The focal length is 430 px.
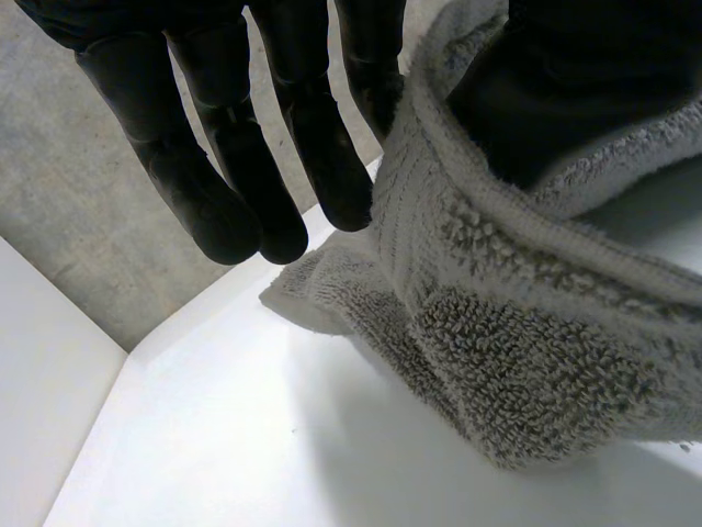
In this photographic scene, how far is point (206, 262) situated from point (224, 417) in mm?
383

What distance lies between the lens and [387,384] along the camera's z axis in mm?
198

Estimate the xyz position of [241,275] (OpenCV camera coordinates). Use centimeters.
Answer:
(-14.2, 1.0, 55.4)

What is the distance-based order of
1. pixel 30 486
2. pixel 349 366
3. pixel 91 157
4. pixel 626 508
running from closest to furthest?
pixel 626 508 < pixel 349 366 < pixel 30 486 < pixel 91 157

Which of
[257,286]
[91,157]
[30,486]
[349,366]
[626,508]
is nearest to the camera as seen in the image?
[626,508]

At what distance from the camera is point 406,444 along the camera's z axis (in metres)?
0.164

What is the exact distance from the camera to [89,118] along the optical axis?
53.7cm

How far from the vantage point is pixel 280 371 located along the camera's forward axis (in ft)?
0.902

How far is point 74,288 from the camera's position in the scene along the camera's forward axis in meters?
0.580

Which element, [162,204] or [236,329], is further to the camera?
[162,204]

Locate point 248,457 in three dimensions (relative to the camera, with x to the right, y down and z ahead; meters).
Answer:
(-0.054, 0.098, 0.221)

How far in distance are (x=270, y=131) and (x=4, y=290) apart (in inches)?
14.44

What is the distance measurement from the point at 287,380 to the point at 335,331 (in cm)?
4.1

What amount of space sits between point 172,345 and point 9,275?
8.10 inches

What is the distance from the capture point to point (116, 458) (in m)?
0.328

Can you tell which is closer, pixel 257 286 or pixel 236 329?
pixel 236 329

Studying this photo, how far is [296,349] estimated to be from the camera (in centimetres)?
28.5

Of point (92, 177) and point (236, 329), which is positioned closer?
point (236, 329)

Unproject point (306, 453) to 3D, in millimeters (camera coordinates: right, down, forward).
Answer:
(-21, 85, 195)

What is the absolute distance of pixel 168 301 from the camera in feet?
2.027

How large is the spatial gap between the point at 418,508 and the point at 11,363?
1.423ft

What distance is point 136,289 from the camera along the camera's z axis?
602 mm

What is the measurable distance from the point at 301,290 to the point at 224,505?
16.4 centimetres
